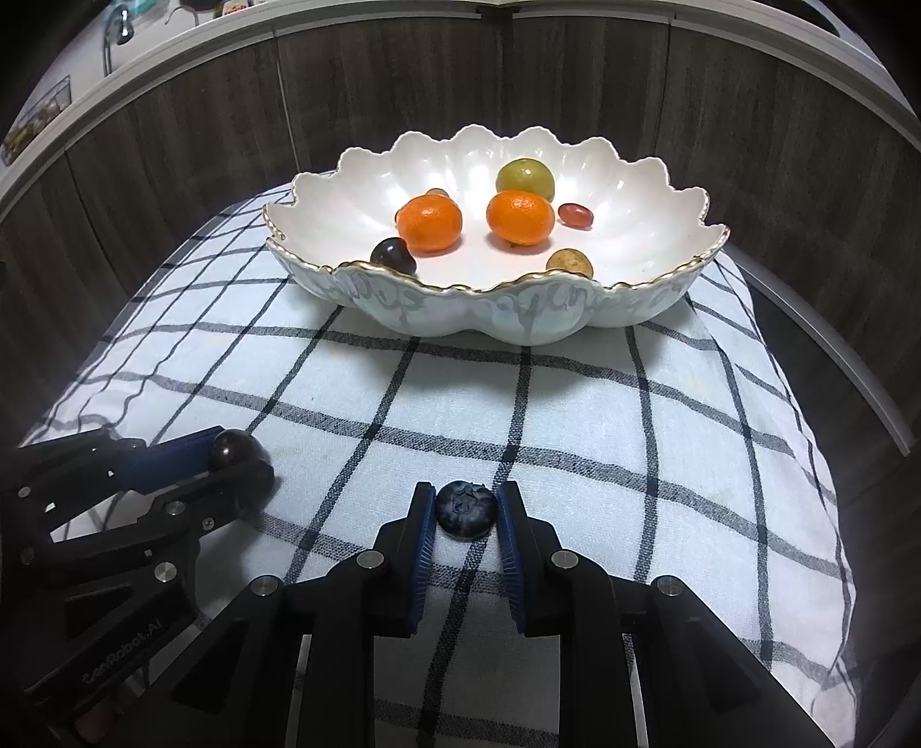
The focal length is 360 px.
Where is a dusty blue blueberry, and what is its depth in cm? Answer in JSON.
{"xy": [465, 510], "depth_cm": 11.6}
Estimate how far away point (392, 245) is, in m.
0.190
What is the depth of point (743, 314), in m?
0.192
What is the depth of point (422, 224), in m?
0.207
